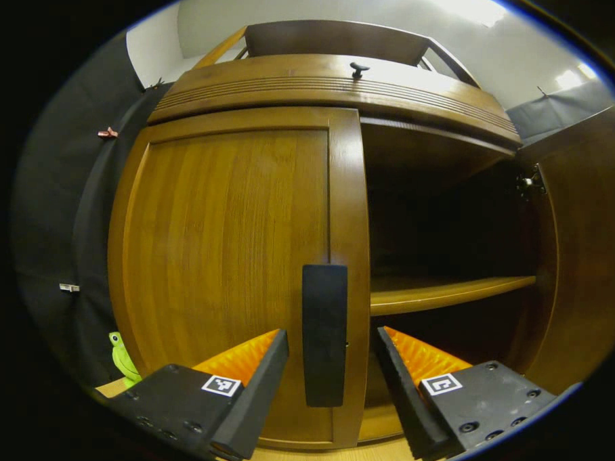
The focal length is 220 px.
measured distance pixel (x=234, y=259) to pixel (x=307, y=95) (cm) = 20.6
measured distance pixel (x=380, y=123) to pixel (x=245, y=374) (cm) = 27.5
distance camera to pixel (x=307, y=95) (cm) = 19.7
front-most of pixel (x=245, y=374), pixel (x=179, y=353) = pixel (x=245, y=374)
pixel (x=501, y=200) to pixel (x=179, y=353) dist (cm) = 51.3
